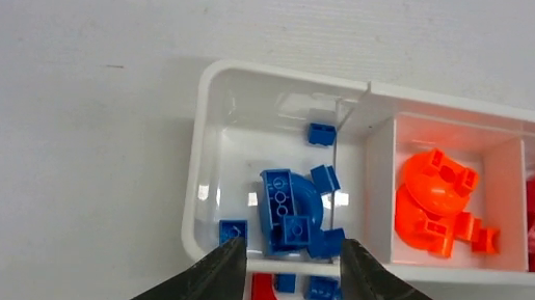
Ignoring sideways offset, the small blue square brick at <232, 228> is ahead of the fingertips along the gripper's axis by 0.052 meters.
To line up with the small blue square brick at <232, 228>, the gripper must shift left.
